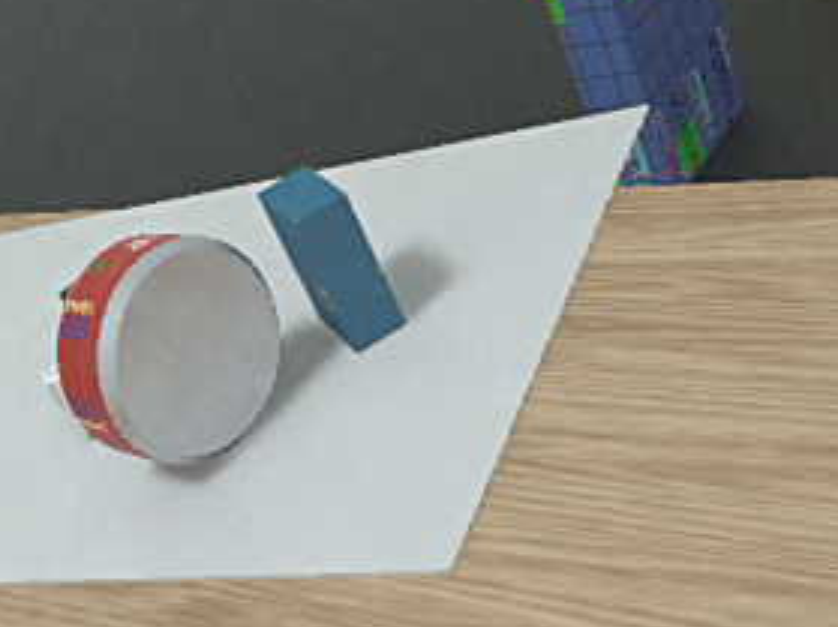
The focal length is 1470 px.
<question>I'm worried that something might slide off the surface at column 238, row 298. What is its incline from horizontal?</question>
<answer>90 deg.</answer>
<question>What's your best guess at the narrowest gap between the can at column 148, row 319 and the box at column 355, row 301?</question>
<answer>17 mm.</answer>
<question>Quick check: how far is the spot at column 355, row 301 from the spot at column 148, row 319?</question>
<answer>88 mm.</answer>
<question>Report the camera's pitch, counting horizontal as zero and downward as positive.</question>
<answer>29 deg.</answer>
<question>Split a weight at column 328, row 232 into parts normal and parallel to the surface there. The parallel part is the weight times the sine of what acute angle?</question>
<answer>90 deg.</answer>
